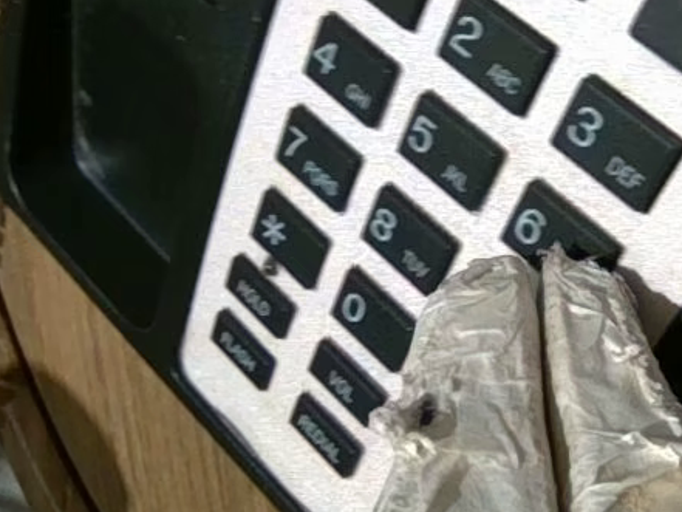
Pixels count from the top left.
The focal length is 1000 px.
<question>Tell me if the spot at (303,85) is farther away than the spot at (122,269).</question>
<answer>no</answer>
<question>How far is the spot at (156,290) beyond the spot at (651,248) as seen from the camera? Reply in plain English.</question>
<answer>92 mm more distance.</answer>
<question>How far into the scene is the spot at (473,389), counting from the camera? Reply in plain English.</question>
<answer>The spot at (473,389) sits about 101 mm away.</answer>
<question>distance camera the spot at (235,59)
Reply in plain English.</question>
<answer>Depth: 157 mm.</answer>
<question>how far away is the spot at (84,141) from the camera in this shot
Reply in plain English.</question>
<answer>Somewhere near 220 mm.</answer>
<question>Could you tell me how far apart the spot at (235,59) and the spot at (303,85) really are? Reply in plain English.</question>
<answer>I'd say 14 mm.</answer>
